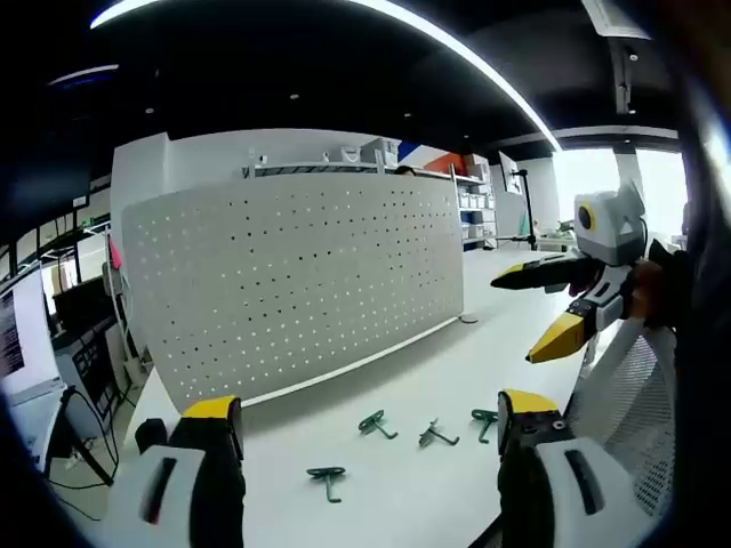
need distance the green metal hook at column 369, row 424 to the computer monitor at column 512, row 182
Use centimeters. 228.8
